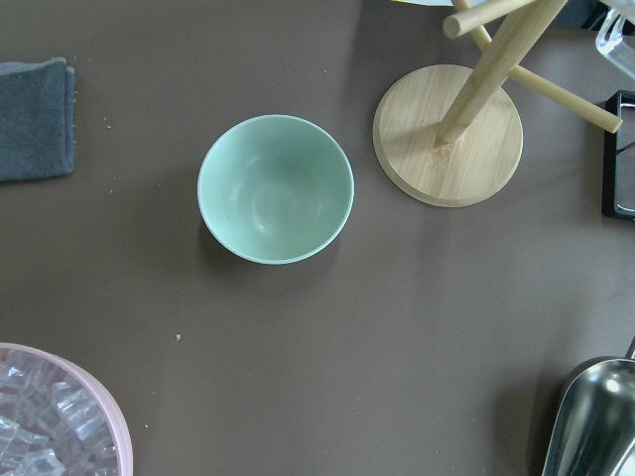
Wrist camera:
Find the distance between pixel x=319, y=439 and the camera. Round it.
Depth: 41 cm.

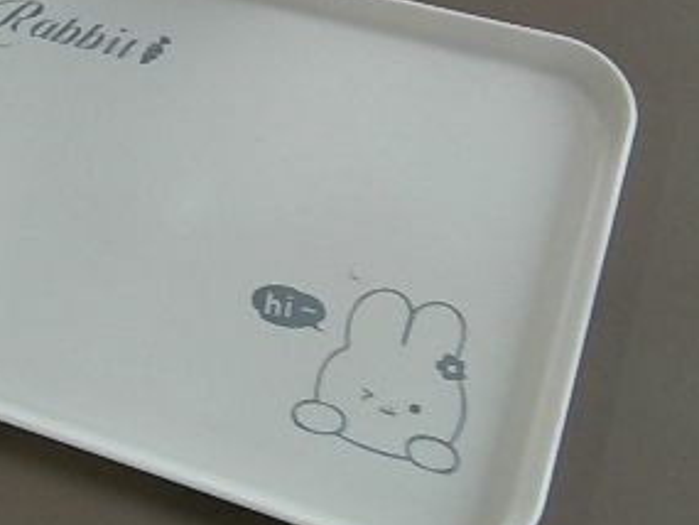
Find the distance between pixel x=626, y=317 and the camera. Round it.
Depth: 43 cm.

